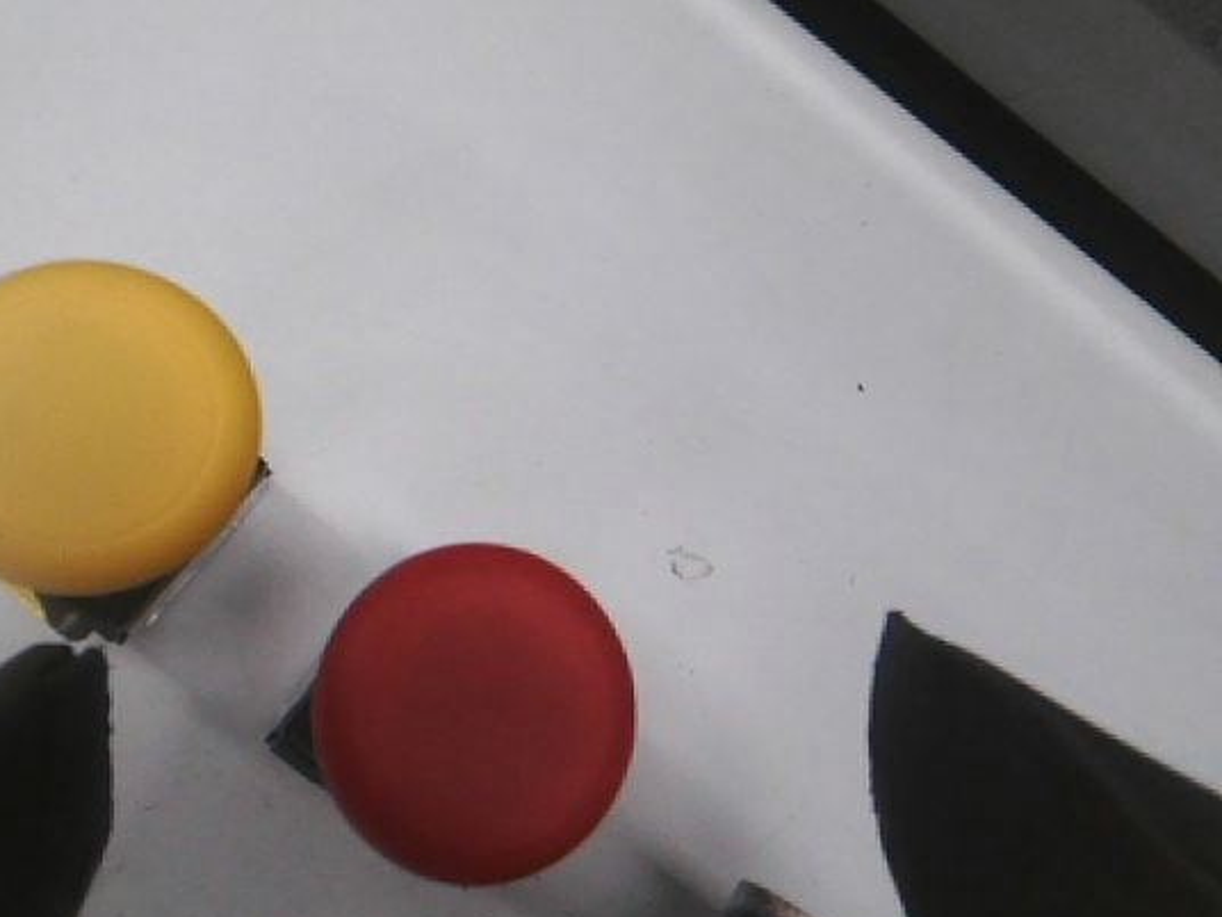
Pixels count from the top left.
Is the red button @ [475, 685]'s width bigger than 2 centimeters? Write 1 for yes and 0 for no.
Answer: 1
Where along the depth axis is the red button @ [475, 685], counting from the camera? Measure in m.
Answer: 0.130 meters
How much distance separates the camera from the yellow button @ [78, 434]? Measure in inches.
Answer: 5.0 inches
